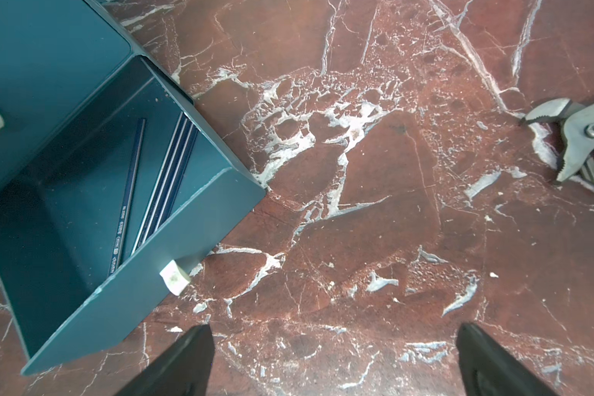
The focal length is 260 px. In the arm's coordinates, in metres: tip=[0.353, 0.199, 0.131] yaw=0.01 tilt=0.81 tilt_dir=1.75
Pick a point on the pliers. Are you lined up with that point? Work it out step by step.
Pliers: at (583, 121)
Spot straight below the gripper: (360, 311)
Error right in the image ≈ 0.178 m
Error up in the image ≈ 0.131 m
Image right, in the arm's axes = (cos(yaw), sin(yaw)) = (cos(0.01), sin(0.01)) = (1.000, 0.010)
Image up, in the arm's axes = (-sin(yaw), cos(yaw)) = (-0.010, 1.000)
Move = error right × image right + error up × image up = 0.178 × (1.000, 0.010) + 0.131 × (-0.010, 1.000) = (0.177, 0.133) m
Goal = tip + move = (0.353, 0.199) + (0.177, 0.133) = (0.530, 0.332) m
Length of the move = √(0.177² + 0.133²) = 0.221 m
Lined up (within 0.02 m)? 0.221 ≥ 0.02, so no
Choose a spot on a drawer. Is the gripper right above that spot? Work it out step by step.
Drawer: at (49, 220)
Spot straight below the gripper: (360, 311)
Error right in the image ≈ -0.312 m
Error up in the image ≈ 0.075 m
Image right, in the arm's axes = (cos(yaw), sin(yaw)) = (cos(0.01), sin(0.01)) = (1.000, 0.010)
Image up, in the arm's axes = (-sin(yaw), cos(yaw)) = (-0.010, 1.000)
Move = error right × image right + error up × image up = -0.312 × (1.000, 0.010) + 0.075 × (-0.010, 1.000) = (-0.313, 0.072) m
Goal = tip + move = (0.353, 0.199) + (-0.313, 0.072) = (0.040, 0.271) m
Length of the move = √((-0.313)² + 0.072²) = 0.321 m
Lined up (within 0.02 m)? 0.321 ≥ 0.02, so no
